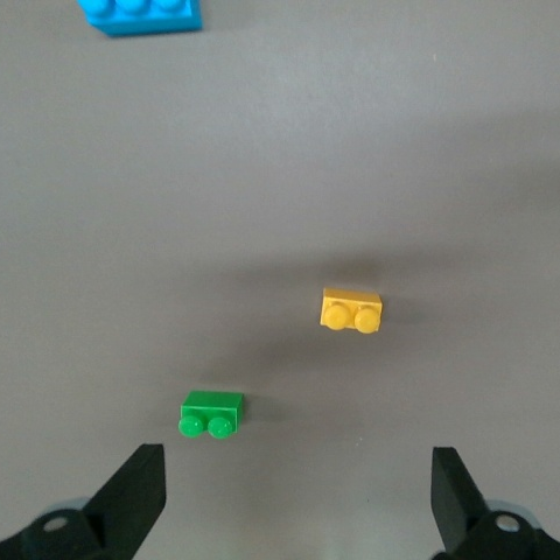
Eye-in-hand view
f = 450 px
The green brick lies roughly three hundred sixty-four millimetres from the fingertips.
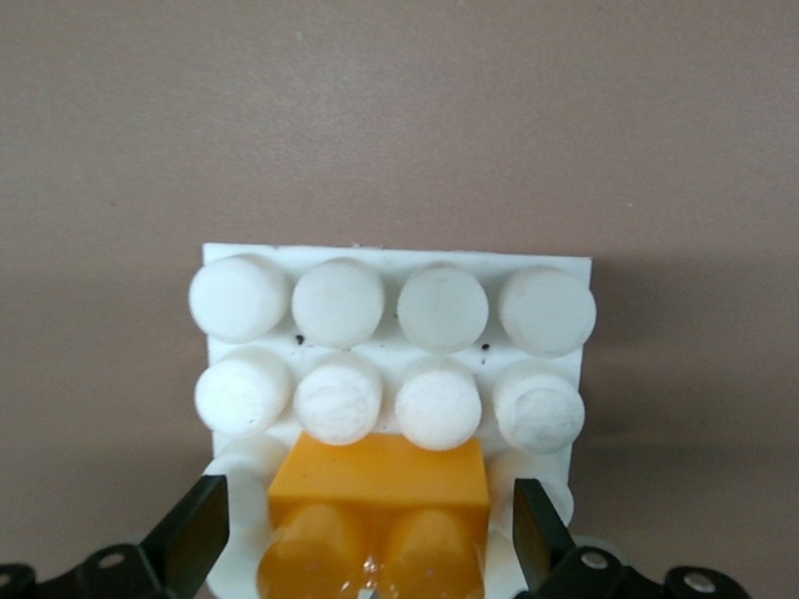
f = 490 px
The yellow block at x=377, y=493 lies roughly twenty-eight millimetres from the fingertips.
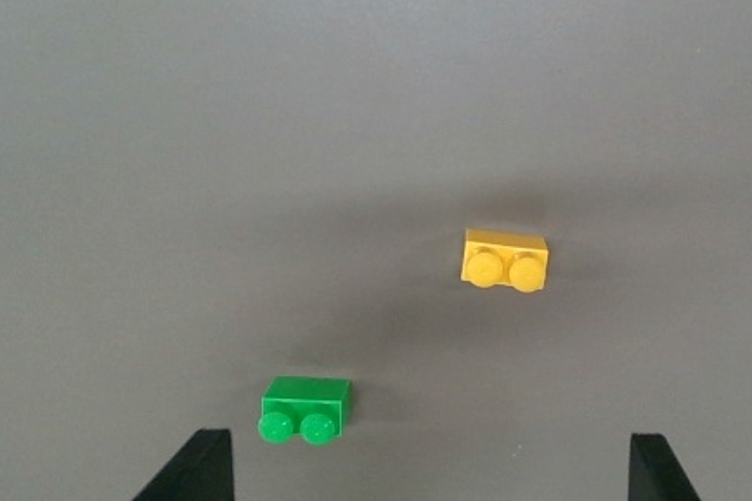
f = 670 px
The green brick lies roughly three hundred eighty-eight millimetres from the fingertips.
